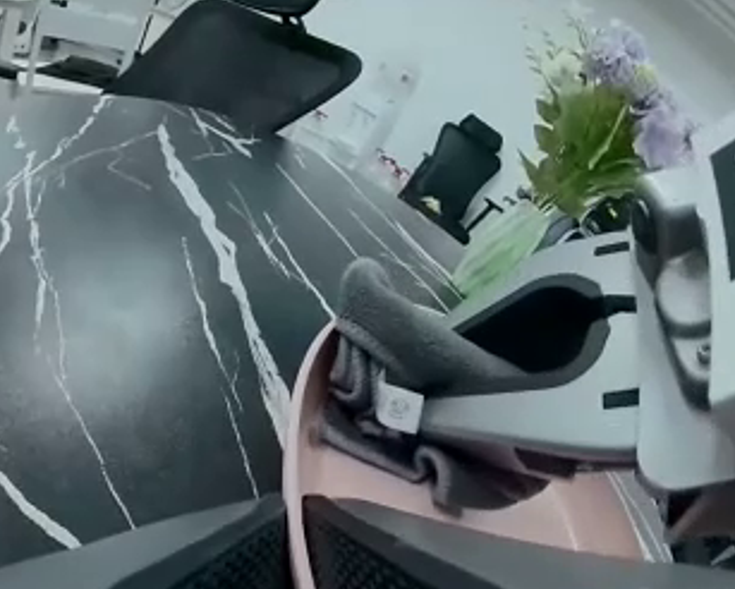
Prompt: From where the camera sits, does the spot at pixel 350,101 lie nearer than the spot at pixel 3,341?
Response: No

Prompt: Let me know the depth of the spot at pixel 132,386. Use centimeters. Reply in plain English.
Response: From where the picture was taken, the spot at pixel 132,386 is about 10.9cm away.

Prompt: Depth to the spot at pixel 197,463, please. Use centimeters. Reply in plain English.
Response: The spot at pixel 197,463 has a depth from the camera of 10.6cm.

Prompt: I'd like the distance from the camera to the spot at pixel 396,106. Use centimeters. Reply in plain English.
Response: In this image, the depth of the spot at pixel 396,106 is roughly 268.3cm.

